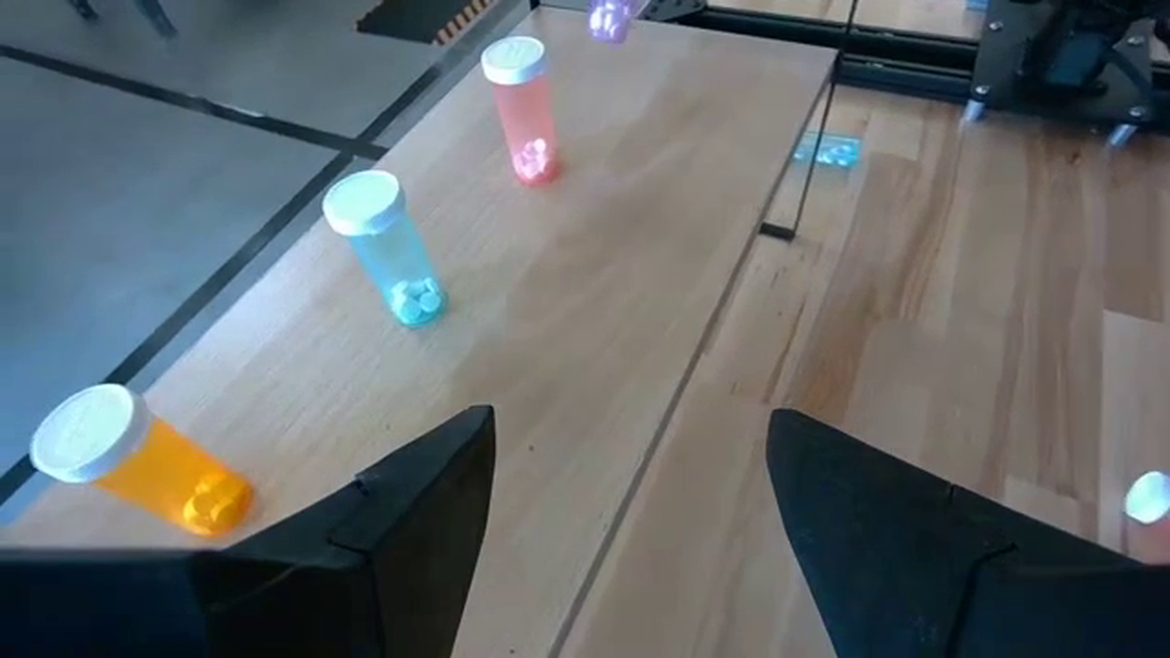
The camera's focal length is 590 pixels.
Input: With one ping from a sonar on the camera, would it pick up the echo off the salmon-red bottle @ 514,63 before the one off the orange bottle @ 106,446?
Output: no
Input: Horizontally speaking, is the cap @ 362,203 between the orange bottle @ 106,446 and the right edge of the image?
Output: yes
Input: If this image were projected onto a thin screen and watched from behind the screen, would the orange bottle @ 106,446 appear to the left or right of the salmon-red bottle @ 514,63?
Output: right
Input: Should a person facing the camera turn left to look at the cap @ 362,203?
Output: no
